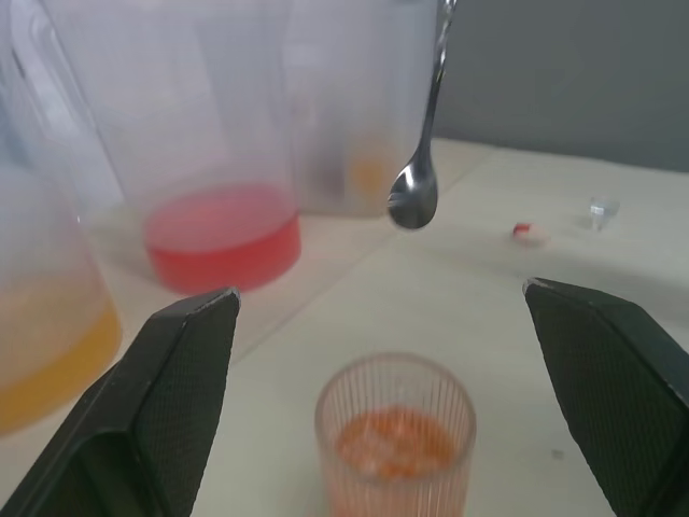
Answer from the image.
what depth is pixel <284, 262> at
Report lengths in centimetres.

43.9 centimetres

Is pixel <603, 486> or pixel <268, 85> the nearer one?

pixel <603, 486>

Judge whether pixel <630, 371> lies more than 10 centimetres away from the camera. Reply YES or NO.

NO

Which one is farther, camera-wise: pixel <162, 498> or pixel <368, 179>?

pixel <368, 179>

